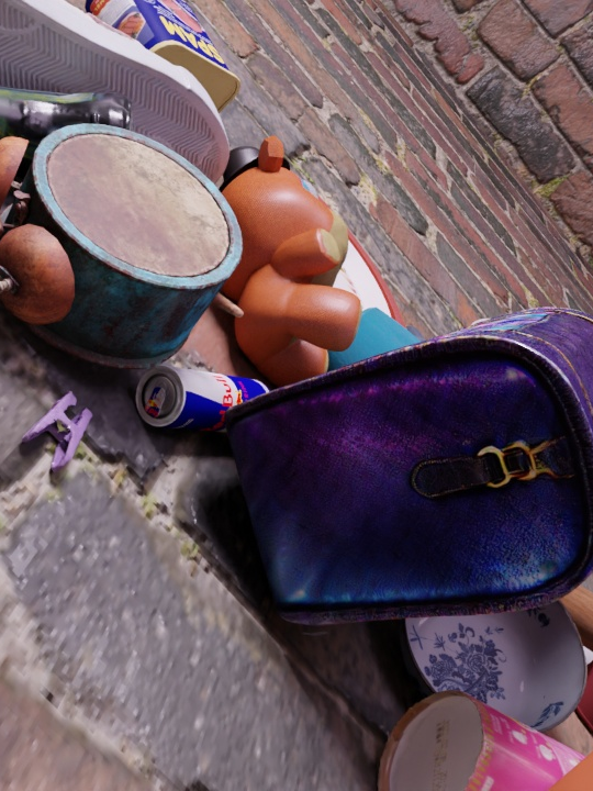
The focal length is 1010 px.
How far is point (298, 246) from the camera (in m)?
0.626
